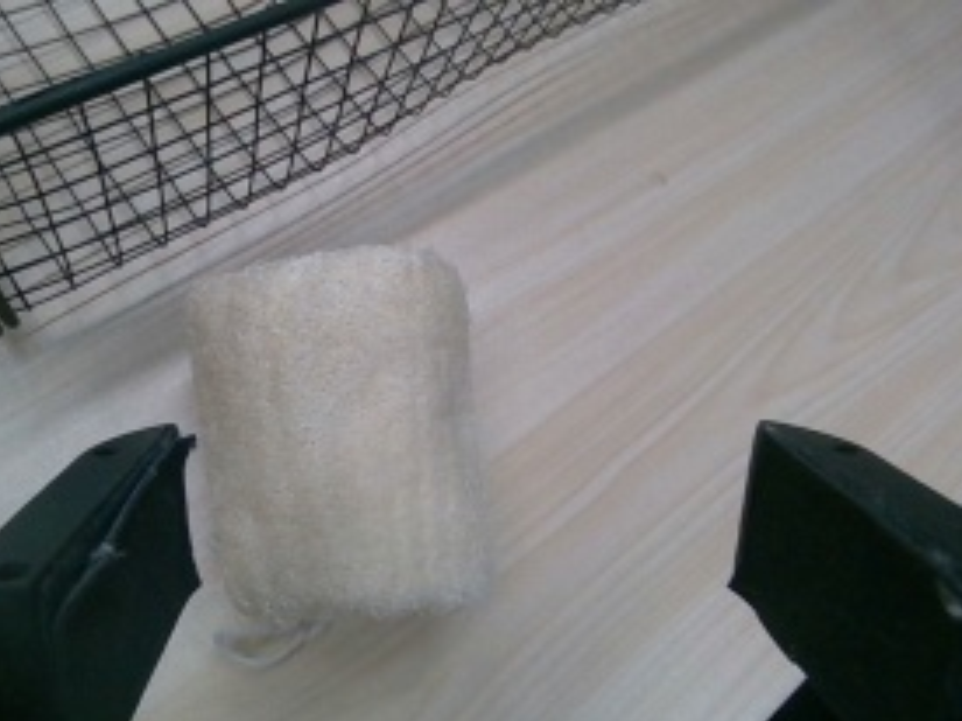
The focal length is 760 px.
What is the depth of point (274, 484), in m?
0.15
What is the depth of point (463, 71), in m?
0.25
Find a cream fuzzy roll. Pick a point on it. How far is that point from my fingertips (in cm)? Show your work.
Where the fingertips would meet: at (456, 470), depth ≈ 11.4 cm
Cream fuzzy roll: at (344, 463), depth ≈ 15.0 cm
Ahead = object depth − fingertip depth = 15.0 − 11.4 = 3.6 cm
Right of the fingertips ≈ -1.9 cm
Down from the fingertips ≈ 0.1 cm
Straight-line distance = √(ahead² + right² + down²) = √(3.6² + (-1.9)² + 0.1²) = 4.1 cm
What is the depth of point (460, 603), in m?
0.16
